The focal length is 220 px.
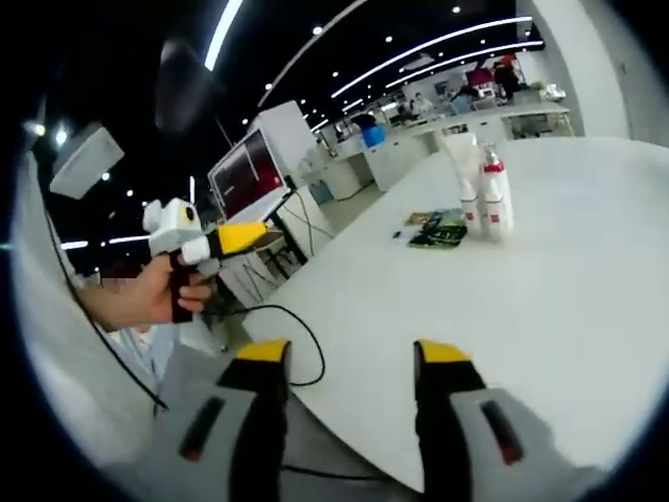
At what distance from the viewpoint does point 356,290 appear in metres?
0.404

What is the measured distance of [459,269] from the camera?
323 millimetres

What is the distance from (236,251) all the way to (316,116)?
5.791 m

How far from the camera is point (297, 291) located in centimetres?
50.0

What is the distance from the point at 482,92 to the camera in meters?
3.049

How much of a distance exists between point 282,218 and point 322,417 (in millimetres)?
1952

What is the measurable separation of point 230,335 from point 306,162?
3.514m

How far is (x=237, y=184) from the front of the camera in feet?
2.308

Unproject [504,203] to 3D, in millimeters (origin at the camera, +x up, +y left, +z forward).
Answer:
(66, -246, 284)

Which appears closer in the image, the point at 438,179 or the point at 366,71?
the point at 438,179

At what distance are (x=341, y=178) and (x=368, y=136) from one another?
1040 mm

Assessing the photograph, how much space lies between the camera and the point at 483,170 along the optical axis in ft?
0.963

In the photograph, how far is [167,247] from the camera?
0.667ft

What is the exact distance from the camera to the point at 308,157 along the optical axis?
4065 mm

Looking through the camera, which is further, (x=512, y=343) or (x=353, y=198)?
(x=353, y=198)

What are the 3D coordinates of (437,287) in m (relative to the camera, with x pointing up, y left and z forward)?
(-0.065, -0.135, 0.316)

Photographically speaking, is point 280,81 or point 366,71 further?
point 366,71

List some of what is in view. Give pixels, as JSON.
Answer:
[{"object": "bench", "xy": [585, 314]}]
